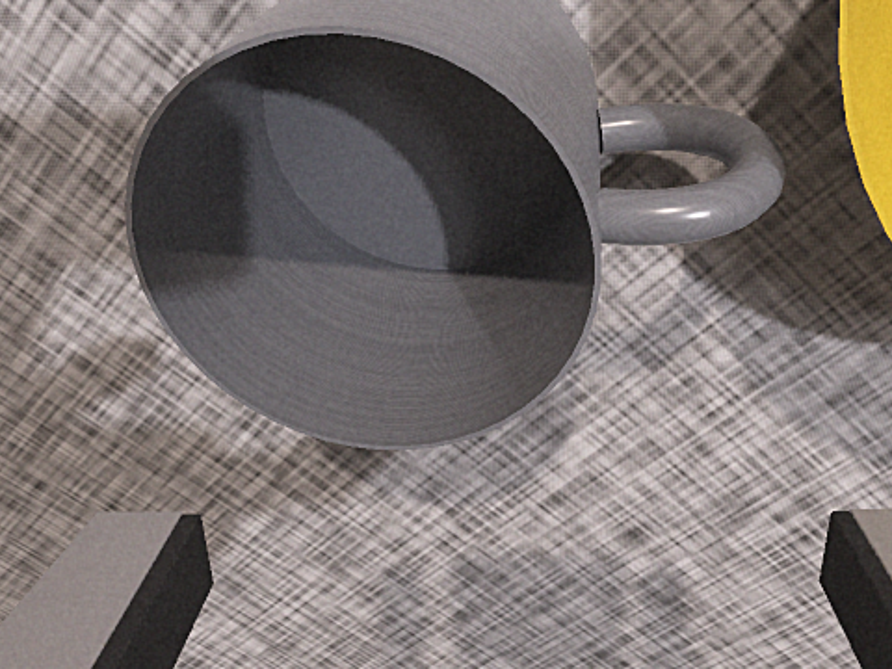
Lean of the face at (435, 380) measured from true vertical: 0°
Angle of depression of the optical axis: 55°
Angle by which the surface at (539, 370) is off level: 90°
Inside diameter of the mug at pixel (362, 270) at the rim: 8.0 centimeters
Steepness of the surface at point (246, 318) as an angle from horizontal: 90°
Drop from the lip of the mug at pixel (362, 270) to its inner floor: 7.0 centimeters
